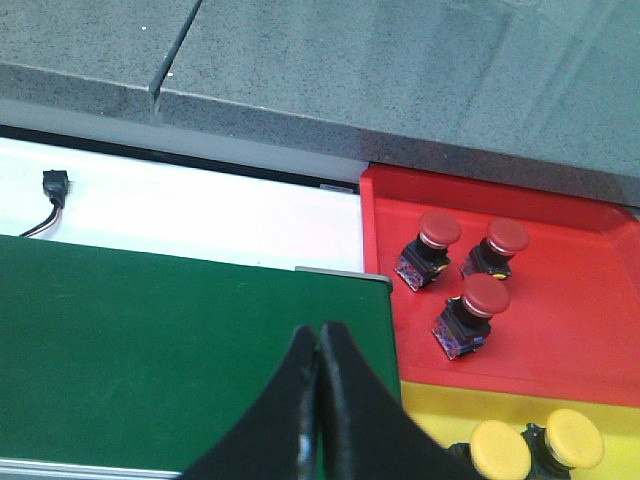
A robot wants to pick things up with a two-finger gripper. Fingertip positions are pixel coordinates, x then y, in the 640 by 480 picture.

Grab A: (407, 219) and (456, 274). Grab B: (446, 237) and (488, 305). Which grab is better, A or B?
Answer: A

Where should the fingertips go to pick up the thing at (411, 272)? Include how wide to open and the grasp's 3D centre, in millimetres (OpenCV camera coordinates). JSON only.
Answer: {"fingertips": [[400, 231], [459, 262]], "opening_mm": 59, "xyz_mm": [103, 17, 452]}

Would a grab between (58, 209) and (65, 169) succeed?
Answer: No

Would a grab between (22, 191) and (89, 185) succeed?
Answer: Yes

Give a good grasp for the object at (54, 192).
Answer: [[31, 190], [80, 187]]

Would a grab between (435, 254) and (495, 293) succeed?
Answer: No

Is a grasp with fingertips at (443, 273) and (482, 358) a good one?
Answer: Yes

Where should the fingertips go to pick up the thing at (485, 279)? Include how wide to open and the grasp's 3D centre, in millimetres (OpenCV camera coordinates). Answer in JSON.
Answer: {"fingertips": [[441, 290], [504, 335]], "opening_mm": 60, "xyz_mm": [128, 69, 408]}

